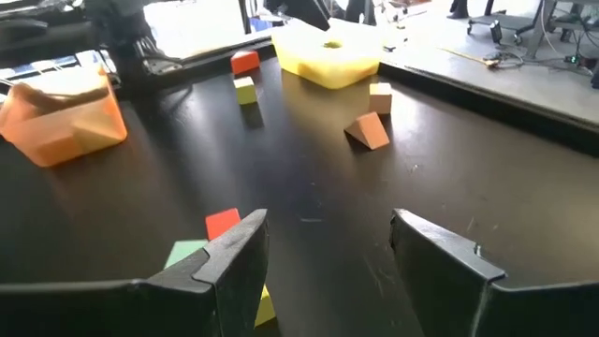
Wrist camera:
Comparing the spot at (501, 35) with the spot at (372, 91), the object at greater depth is the spot at (501, 35).
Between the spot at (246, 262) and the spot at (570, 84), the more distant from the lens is the spot at (570, 84).
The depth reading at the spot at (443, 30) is 3.484 m.
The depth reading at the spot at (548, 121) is 0.356 m.
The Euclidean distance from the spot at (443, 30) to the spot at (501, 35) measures 0.667 m.
